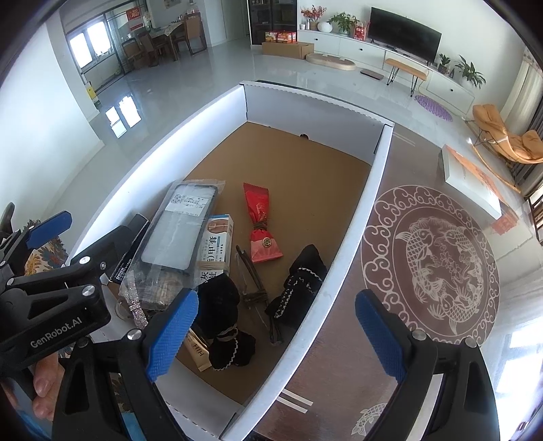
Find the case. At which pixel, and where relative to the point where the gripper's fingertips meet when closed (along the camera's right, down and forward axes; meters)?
(183, 224), offset (-0.122, -0.048, 0.128)

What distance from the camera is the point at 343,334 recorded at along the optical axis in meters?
0.229

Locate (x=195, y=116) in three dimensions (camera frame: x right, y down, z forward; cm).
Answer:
(-13.3, -19.5, 29.2)

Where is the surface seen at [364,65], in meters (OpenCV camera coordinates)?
(1.101, -2.050, 1.761)

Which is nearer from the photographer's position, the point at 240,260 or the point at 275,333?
the point at 275,333

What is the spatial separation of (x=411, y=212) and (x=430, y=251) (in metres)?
0.076

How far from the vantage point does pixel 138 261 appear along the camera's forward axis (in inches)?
8.55

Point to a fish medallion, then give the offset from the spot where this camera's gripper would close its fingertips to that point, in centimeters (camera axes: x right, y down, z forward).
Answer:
[431, 261], offset (24.8, 0.9, 13.5)

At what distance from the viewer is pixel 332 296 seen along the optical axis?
16.0cm

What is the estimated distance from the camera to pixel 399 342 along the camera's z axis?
0.205ft

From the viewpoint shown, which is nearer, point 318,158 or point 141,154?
point 318,158

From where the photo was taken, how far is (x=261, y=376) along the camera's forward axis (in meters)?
0.210

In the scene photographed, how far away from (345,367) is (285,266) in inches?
6.15

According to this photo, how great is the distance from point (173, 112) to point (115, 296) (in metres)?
1.956

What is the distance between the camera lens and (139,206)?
27.4 centimetres

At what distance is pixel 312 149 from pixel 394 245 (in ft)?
0.738

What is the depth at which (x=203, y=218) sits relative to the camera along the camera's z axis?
268 millimetres

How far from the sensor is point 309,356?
0.719ft

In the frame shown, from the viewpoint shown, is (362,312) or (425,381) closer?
(425,381)

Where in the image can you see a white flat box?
(472,179)
